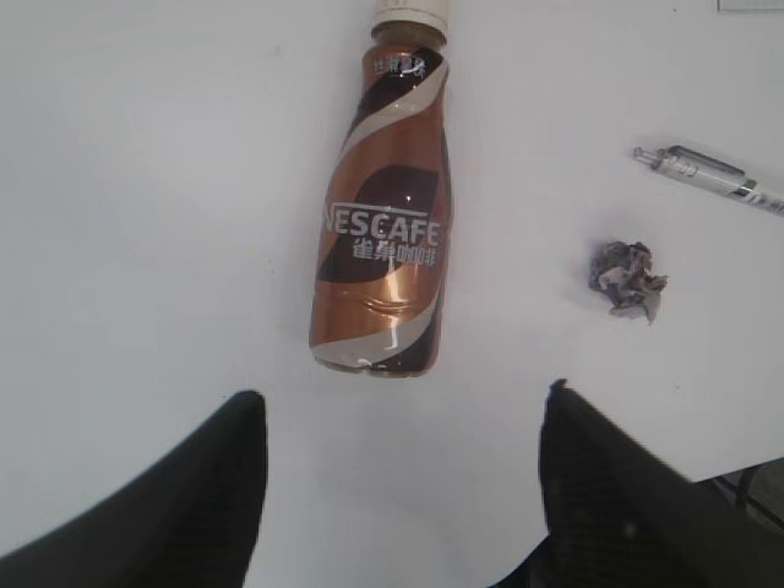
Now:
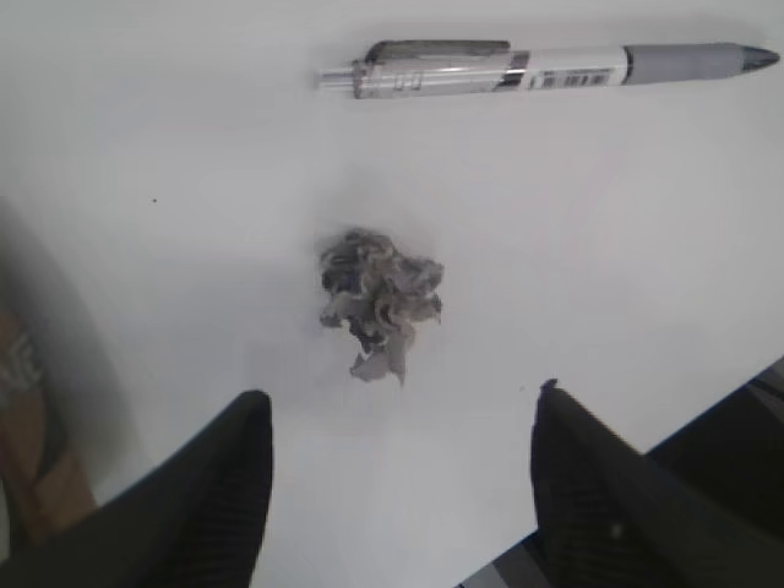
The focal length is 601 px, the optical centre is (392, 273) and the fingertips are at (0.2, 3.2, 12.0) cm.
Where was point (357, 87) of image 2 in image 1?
[658, 164]
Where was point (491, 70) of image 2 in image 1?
[732, 183]
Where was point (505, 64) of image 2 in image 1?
[741, 183]
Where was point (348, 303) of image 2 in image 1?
[618, 275]
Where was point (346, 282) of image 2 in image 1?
[621, 263]
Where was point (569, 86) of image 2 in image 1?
[771, 208]
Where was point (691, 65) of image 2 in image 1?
out of view
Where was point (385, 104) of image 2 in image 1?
[665, 180]
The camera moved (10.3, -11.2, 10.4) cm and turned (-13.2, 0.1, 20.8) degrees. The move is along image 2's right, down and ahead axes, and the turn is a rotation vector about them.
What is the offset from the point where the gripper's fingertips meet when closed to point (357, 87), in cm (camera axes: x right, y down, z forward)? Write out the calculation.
Match in image 1: (658, 164)
Lens distortion: small
Without the rotation = (658, 164) rotated by (13.2, -0.1, -20.8) degrees = (594, -84)
Shift in x = 594 - 357 = 237 px
Pixels from centre = 594 - 392 = 202 px
Depth = (focal length * move right - pixels from centre * move ahead) / shift = (601 * 10.3 - 202 * 10.4) / 237 = (6190.3 - 2100.8) / 237 = 4089.5 / 237 = 17.3 cm
Right of the camera = (x - centre x) * depth / focal length = (357 - 392) * 17.3 / 601 = -1.0 cm
Down from the camera = (y - centre y) * depth / focal length = (87 - 273) * 17.3 / 601 = -5.4 cm
From the fingertips = (right, down, depth) - fingertips = (-1.0, -5.4, 17.3) - (0.2, 3.2, 12.0) = (-1.2, -8.6, 5.3) cm
Between the fingers? no
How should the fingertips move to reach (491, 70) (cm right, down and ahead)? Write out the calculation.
Match in image 1: (732, 183)
Lens distortion: small
Without the rotation = (732, 183) rotated by (13.2, -0.1, -20.8) degrees = (676, -93)
Shift in x = 676 - 491 = 185 px
Pixels from centre = 676 - 392 = 284 px
Depth = (focal length * move right - pixels from centre * move ahead) / shift = (601 * 10.3 - 284 * 10.4) / 185 = (6190.3 - 2953.6) / 185 = 3236.7 / 185 = 17.5 cm
Right of the camera = (x - centre x) * depth / focal length = (491 - 392) * 17.5 / 601 = 2.9 cm
Down from the camera = (y - centre y) * depth / focal length = (70 - 273) * 17.5 / 601 = -5.9 cm
From the fingertips = (right, down, depth) - fingertips = (2.9, -5.9, 17.5) - (0.2, 3.2, 12.0) = (2.7, -9.1, 5.5) cm
Between the fingers? no
